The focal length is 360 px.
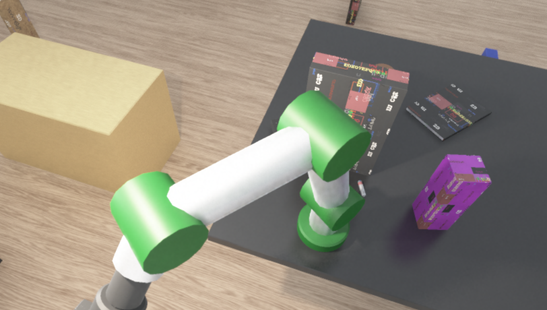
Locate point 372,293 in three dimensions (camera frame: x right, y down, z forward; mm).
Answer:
(211, 296, 760)

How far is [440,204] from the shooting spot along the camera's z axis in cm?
74.7

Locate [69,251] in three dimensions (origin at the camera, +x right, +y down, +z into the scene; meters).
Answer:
(-0.899, 0.422, 1.559)

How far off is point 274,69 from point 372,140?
65.83 inches

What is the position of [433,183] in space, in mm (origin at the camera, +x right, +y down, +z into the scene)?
(347, 62, 771)

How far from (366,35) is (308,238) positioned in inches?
34.44

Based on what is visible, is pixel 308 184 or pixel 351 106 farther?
pixel 351 106

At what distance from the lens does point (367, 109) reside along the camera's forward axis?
29.92 inches

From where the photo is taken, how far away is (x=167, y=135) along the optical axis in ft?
5.908

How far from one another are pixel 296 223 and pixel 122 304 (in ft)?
1.468

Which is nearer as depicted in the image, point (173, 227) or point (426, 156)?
point (173, 227)

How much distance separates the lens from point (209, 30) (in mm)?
2639

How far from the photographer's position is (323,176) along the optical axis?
18.41 inches

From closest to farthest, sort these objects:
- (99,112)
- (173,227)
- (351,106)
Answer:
(173,227)
(351,106)
(99,112)

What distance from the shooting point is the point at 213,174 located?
1.474 feet

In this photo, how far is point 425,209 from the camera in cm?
80.4

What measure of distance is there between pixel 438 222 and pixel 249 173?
0.557 metres

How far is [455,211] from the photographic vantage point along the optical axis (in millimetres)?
768

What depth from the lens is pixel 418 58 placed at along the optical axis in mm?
1247

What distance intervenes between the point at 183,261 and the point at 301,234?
36.7 centimetres

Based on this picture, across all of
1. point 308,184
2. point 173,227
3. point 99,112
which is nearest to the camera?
point 173,227

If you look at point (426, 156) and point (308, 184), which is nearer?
point (308, 184)

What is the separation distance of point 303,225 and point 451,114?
60.9cm
